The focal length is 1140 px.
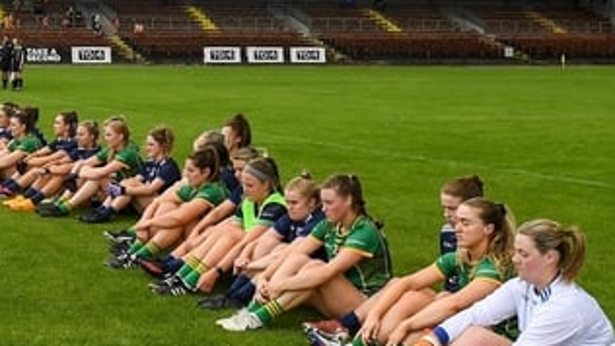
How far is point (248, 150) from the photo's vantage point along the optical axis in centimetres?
972

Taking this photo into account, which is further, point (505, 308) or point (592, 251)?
point (592, 251)

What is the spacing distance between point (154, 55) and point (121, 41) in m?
3.12

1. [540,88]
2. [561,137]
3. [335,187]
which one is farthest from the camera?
[540,88]

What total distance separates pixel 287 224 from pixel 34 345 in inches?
83.2

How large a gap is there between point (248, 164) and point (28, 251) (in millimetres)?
2567

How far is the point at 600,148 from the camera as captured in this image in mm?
18833

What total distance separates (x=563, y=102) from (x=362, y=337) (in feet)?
81.6

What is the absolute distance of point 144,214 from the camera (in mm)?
10241

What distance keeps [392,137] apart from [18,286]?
12.8 metres

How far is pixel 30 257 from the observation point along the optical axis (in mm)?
10008

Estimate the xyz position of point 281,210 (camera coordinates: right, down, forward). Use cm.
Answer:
(-20, 29, 859)

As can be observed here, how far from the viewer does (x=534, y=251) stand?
546 cm

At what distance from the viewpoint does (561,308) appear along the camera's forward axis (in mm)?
5435

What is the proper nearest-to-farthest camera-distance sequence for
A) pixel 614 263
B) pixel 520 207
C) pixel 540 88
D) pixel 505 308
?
pixel 505 308, pixel 614 263, pixel 520 207, pixel 540 88

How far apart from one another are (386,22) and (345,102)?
42.8 metres

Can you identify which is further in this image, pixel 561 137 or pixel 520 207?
pixel 561 137

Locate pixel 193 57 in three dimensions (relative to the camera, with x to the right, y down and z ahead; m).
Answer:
(-6.00, -6.09, 60.62)

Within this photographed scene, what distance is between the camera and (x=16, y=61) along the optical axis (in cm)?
3471

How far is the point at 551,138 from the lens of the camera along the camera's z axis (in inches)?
801

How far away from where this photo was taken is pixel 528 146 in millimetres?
19077

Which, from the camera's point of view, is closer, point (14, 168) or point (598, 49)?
point (14, 168)

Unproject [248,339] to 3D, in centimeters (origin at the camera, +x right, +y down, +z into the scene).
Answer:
(-39, 109, 743)
